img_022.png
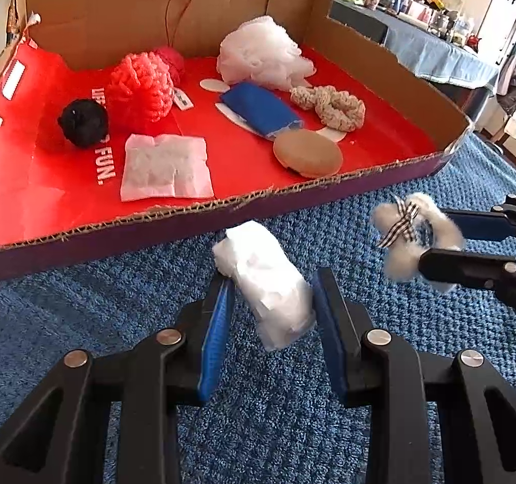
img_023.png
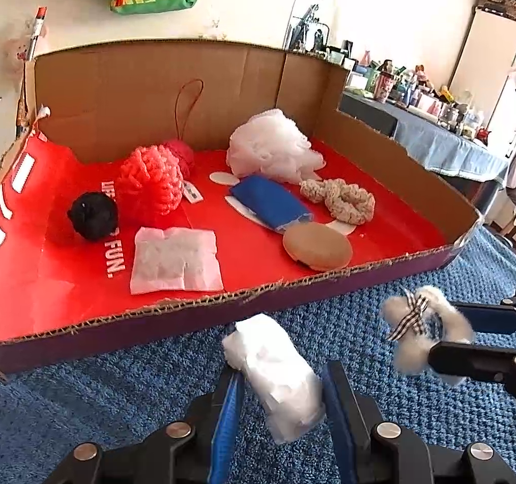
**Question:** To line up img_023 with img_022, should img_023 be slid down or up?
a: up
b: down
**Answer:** a

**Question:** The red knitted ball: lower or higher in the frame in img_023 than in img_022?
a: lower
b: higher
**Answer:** a

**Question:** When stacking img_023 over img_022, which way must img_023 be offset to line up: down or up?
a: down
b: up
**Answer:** b

